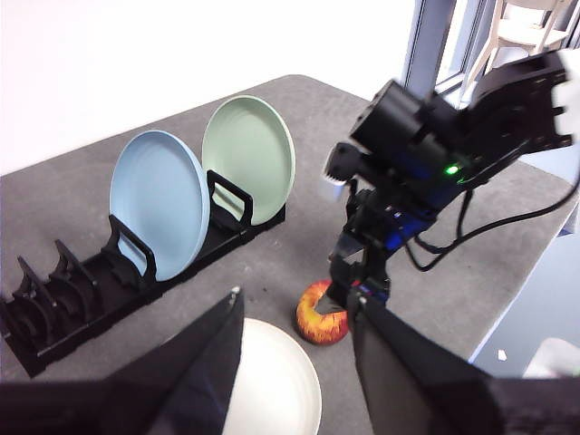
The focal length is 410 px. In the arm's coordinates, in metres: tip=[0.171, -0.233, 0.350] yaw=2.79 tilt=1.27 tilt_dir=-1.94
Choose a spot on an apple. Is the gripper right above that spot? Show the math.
Apple: at (323, 320)
Going straight down, the gripper lands: below the picture
Error right in the picture ~ 0.046 m
Error up in the picture ~ 0.218 m
Picture right, in the arm's axes = (cos(yaw), sin(yaw)) = (cos(2.79), sin(2.79)) = (-0.939, 0.344)
Picture up, in the arm's axes = (-sin(yaw), cos(yaw)) = (-0.344, -0.939)
Move = error right * picture right + error up * picture up = 0.046 * (-0.939, 0.344) + 0.218 * (-0.344, -0.939) = (-0.118, -0.189) m
New position = tip + move = (0.171, -0.233) + (-0.118, -0.189) = (0.053, -0.422) m
Length of the move = sqrt((-0.118)**2 + (-0.189)**2) = 0.223 m
Lined up (within 0.02 m)? 0.223 >= 0.02, so no
